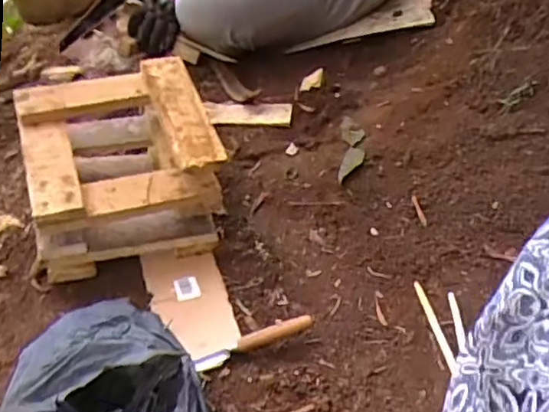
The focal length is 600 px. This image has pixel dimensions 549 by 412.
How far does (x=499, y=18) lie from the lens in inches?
45.71

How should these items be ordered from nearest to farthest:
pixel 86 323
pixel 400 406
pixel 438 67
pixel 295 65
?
pixel 400 406 < pixel 86 323 < pixel 438 67 < pixel 295 65

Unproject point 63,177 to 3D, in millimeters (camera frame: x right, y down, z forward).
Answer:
(-285, -39, 815)

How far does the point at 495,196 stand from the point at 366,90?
448 millimetres

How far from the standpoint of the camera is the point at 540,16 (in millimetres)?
1060

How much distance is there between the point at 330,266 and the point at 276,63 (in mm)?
739

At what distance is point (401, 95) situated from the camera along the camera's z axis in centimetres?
117.7

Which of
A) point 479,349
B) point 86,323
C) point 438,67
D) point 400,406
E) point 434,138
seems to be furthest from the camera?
point 438,67

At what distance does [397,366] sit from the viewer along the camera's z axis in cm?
70.9

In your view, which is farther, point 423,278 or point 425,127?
point 425,127

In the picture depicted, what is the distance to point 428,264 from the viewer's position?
2.758 ft

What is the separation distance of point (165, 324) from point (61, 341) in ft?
0.44

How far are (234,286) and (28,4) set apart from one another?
1483 mm

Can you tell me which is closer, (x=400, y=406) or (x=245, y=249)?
(x=400, y=406)

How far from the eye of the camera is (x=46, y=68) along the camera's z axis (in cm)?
152.5

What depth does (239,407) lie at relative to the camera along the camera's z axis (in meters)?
0.70

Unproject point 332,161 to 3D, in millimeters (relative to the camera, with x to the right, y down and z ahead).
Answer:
(104, -79, 1070)

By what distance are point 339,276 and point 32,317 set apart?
1.416 feet

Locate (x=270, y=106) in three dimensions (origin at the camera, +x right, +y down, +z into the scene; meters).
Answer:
(-0.008, -0.205, 1.239)

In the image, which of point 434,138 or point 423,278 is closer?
point 423,278

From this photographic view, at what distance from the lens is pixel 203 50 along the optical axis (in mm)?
1477

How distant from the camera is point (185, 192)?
84.9 centimetres

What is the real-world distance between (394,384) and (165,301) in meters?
0.33
